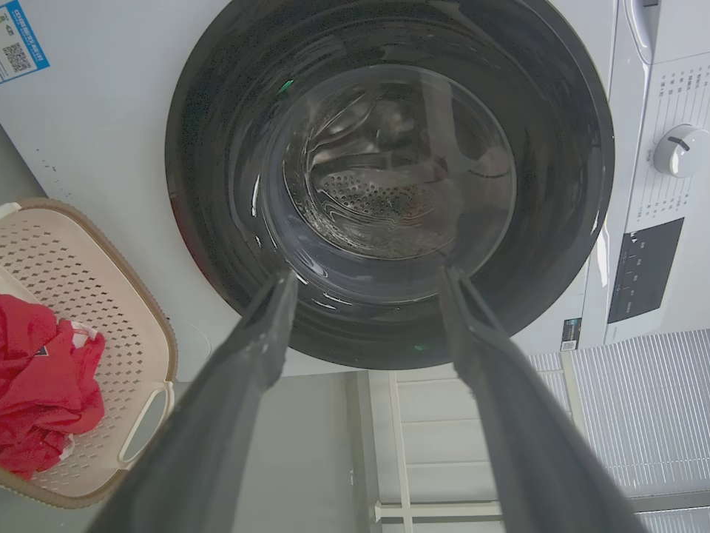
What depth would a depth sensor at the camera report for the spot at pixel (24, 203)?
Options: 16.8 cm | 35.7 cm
35.7 cm

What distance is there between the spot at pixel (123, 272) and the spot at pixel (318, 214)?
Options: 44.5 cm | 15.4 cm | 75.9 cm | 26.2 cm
26.2 cm

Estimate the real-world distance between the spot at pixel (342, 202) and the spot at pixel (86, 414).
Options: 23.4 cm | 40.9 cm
40.9 cm

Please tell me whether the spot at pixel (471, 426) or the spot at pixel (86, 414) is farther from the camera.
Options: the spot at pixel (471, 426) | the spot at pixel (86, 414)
the spot at pixel (471, 426)

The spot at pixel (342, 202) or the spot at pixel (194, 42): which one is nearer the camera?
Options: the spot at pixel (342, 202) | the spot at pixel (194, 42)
the spot at pixel (194, 42)

